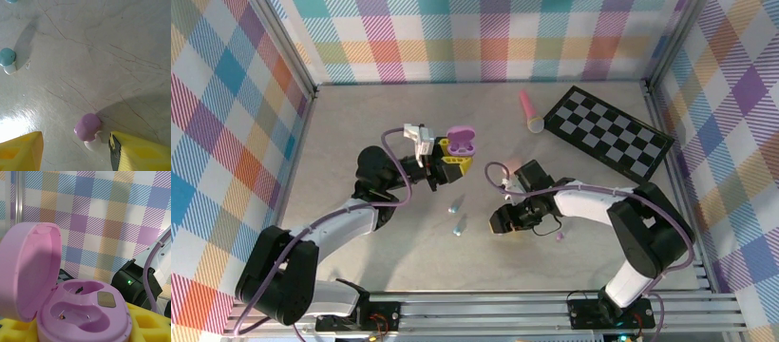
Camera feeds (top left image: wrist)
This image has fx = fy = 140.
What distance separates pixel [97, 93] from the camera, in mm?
99 millimeters from the camera.
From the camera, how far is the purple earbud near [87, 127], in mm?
About 94 millimeters from the camera.
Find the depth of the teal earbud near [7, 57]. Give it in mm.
Roughly 135 millimeters.
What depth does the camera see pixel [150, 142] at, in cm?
Its depth is about 7.5 centimeters.
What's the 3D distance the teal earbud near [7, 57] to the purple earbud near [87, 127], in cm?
Roughly 10.7 centimeters in a straight line.
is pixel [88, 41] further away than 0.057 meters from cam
Yes.
